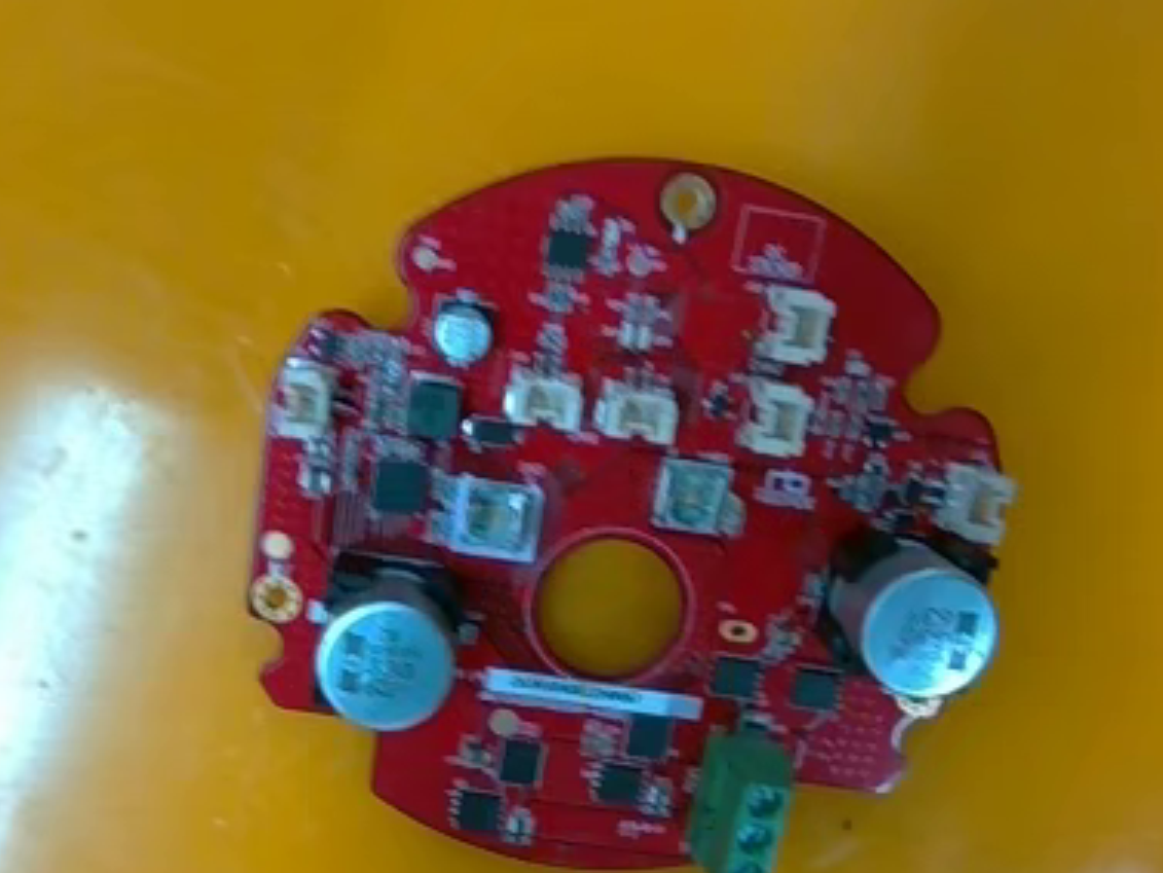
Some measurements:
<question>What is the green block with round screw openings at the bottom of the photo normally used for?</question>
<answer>Connecting electrical wires</answer>
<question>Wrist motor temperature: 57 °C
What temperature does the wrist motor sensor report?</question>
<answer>57 °C</answer>
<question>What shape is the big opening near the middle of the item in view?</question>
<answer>The big opening is round.</answer>
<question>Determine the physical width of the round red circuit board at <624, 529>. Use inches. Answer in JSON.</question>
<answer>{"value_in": 3.5}</answer>
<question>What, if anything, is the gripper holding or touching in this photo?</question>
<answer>No gripper can be seen in the photo, so nothing is seen being held or touched.</answer>
